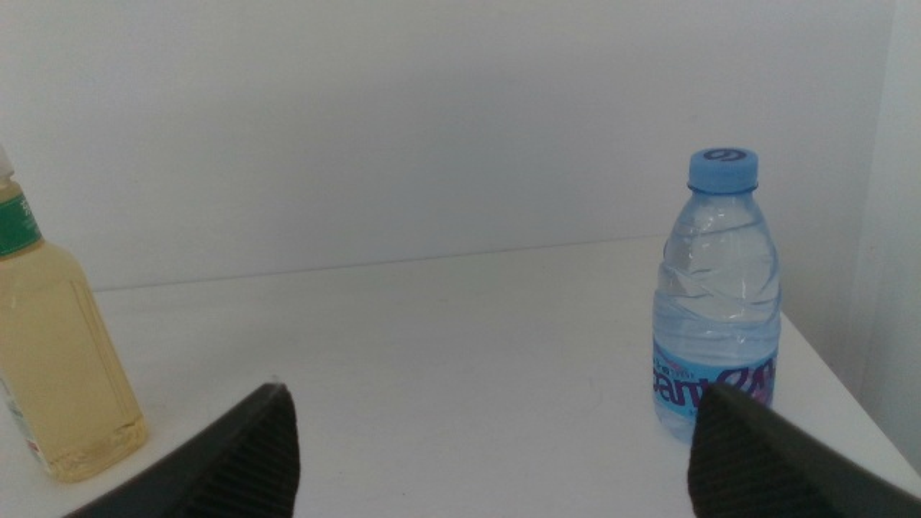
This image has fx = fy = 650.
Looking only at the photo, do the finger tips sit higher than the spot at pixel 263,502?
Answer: yes
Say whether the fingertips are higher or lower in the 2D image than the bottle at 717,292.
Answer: lower
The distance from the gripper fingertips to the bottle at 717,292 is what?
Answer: 25.2 centimeters
